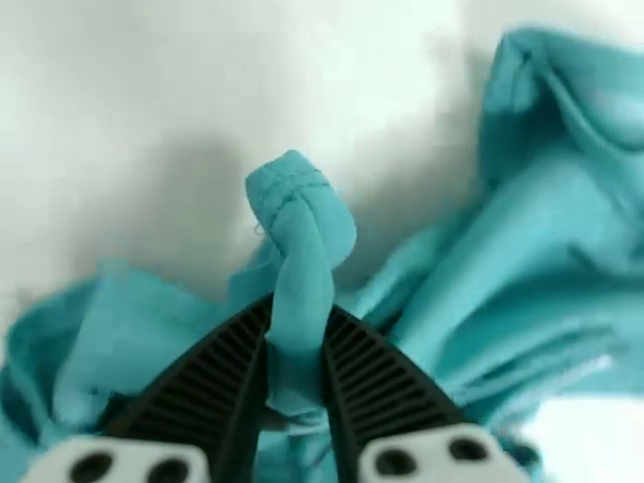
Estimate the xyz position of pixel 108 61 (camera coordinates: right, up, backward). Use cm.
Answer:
(-7.0, 5.8, -14.9)

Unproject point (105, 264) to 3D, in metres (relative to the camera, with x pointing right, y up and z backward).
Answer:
(-0.078, -0.008, -0.166)

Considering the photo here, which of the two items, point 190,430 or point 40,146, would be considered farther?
point 40,146

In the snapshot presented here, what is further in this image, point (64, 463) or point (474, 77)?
point (474, 77)

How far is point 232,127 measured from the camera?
0.15m

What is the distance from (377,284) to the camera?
0.14 m

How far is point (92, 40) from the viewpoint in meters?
0.15

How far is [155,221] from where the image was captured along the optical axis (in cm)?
16.2

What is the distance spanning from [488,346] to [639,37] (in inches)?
4.18

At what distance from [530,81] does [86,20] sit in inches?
5.57

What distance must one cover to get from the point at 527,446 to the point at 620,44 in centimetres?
14.7

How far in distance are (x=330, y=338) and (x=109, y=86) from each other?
0.11 meters

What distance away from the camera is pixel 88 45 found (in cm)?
14.9

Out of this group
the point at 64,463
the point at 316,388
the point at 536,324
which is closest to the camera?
the point at 64,463

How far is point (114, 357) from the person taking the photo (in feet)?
0.48

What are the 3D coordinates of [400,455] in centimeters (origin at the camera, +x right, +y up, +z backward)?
(1.3, -3.5, -7.4)

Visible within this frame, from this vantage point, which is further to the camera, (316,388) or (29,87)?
(29,87)

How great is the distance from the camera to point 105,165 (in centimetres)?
15.8

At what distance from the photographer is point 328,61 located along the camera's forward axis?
0.478 feet

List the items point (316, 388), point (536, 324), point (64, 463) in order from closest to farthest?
1. point (64, 463)
2. point (316, 388)
3. point (536, 324)

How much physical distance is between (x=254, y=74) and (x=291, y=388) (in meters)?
0.10

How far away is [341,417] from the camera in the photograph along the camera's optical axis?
0.283ft

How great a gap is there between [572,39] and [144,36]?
13.0 centimetres
